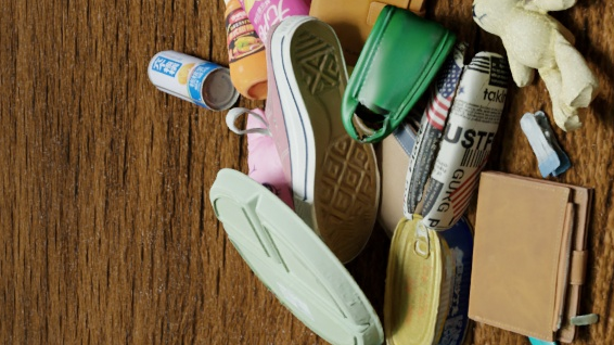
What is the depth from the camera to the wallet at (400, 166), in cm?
95.4
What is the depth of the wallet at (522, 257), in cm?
83.2
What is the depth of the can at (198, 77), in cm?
120.7
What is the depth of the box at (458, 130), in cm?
86.0
